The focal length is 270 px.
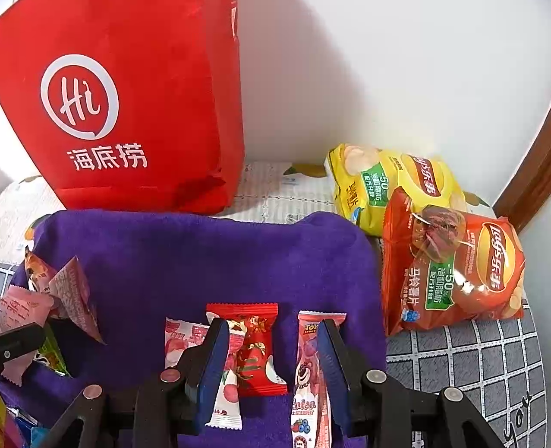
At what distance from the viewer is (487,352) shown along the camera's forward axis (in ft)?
0.594

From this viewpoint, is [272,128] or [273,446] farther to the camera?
[272,128]

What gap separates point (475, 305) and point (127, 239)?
33.2 cm

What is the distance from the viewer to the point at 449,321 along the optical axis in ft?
0.612

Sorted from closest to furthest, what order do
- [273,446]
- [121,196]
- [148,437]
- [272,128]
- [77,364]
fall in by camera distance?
1. [148,437]
2. [273,446]
3. [77,364]
4. [121,196]
5. [272,128]

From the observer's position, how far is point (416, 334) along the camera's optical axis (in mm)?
195

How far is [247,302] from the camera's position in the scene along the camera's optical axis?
0.207m

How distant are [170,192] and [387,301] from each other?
0.212 m

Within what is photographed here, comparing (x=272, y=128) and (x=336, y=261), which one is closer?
(x=336, y=261)

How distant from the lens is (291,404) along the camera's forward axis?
0.160 metres

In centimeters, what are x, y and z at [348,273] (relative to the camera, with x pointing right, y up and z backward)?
(5.7, -3.7, -19.9)

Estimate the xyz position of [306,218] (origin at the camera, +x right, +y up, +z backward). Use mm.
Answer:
(29, 5, -250)

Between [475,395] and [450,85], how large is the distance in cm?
34.3

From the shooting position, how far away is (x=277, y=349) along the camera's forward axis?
7.34 inches

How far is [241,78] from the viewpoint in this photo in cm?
26.6

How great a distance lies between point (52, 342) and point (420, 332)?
1.052 ft

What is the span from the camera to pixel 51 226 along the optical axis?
221 mm

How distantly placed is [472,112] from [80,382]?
0.533 m

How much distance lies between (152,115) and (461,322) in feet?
1.073

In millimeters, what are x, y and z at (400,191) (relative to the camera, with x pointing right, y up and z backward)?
(116, 33, -227)

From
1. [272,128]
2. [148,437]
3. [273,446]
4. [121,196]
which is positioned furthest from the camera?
[272,128]

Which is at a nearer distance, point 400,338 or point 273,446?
point 273,446

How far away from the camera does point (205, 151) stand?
203 millimetres
